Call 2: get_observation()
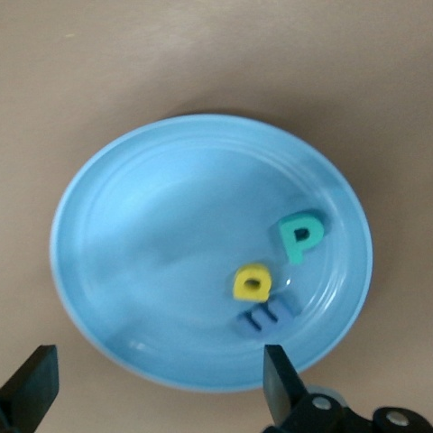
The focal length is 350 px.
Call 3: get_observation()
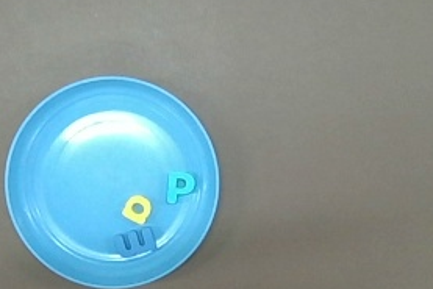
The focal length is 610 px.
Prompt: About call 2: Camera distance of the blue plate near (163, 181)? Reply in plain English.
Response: Estimated at 21.7 centimeters.

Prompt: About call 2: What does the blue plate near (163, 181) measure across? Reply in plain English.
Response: I'd say 19.5 centimeters.

